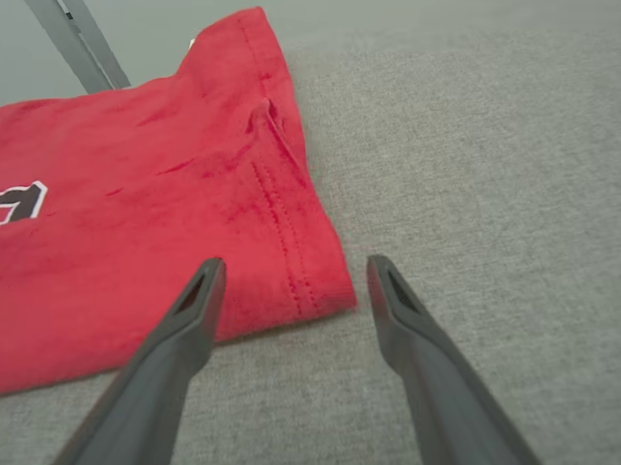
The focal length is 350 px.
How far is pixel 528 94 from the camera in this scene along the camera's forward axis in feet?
0.578

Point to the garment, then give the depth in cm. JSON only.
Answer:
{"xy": [110, 268], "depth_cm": 13.5}

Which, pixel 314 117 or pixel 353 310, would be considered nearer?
pixel 353 310

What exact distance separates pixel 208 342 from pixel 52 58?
67.2cm

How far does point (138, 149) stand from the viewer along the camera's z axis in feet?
0.638

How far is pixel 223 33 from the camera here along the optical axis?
226mm

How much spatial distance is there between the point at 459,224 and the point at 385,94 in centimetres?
9.8

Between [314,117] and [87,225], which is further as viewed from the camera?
[314,117]

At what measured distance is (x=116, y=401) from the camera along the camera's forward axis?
0.060 m

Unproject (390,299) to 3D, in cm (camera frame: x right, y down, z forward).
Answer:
(2.0, 1.7, 8.9)

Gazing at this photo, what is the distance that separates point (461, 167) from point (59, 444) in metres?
0.175

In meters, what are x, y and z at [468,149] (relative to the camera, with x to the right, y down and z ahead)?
(0.067, -0.035, 0.156)

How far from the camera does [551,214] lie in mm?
129

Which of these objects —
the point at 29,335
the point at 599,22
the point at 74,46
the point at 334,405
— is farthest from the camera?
the point at 74,46

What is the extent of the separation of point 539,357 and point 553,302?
0.019m

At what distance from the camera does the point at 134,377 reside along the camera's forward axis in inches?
2.56

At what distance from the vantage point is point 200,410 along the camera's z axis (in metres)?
0.102

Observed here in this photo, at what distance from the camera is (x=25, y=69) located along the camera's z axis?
1.767 ft
